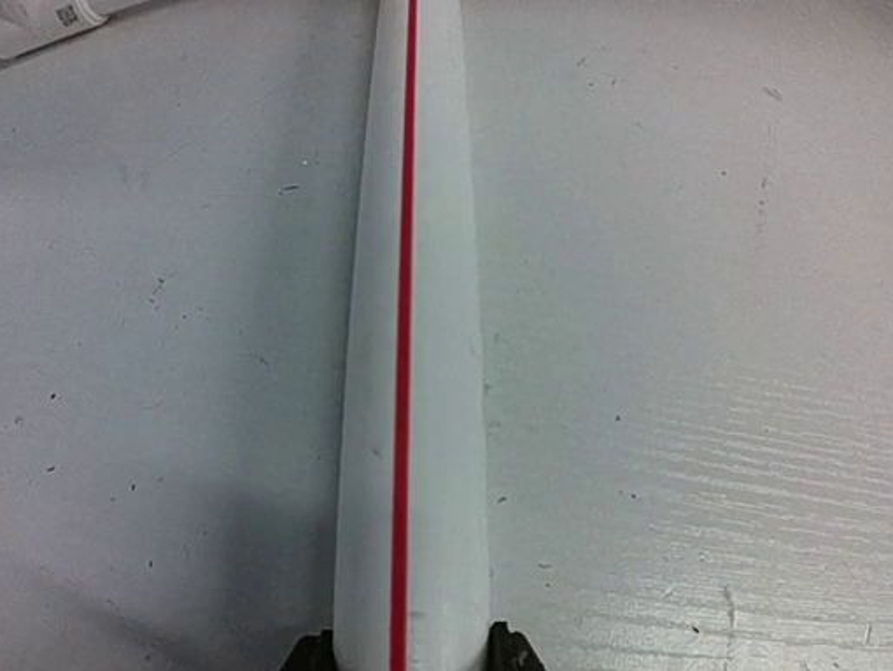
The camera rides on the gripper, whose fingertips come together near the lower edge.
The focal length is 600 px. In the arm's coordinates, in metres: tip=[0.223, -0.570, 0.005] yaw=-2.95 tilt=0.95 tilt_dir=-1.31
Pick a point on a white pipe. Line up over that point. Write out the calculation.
White pipe: at (445, 619)
Where the gripper would land: (419, 655)
Error right in the image: about 0.005 m
Error up in the image: about 0.005 m
Image right, in the arm's axes = (cos(yaw), sin(yaw)) = (cos(-2.95), sin(-2.95)) = (-0.982, -0.190)
Image up, in the arm's axes = (-sin(yaw), cos(yaw)) = (0.190, -0.982)
Move = error right * image right + error up * image up = 0.005 * (-0.982, -0.190) + 0.005 * (0.190, -0.982) = (-0.004, -0.006) m
New position = tip + move = (0.223, -0.570) + (-0.004, -0.006) = (0.219, -0.576) m
Length of the move = sqrt((-0.004)^2 + (-0.006)^2) = 0.007 m
Lined up already (within 0.02 m)? 0.007 < 0.02, so yes
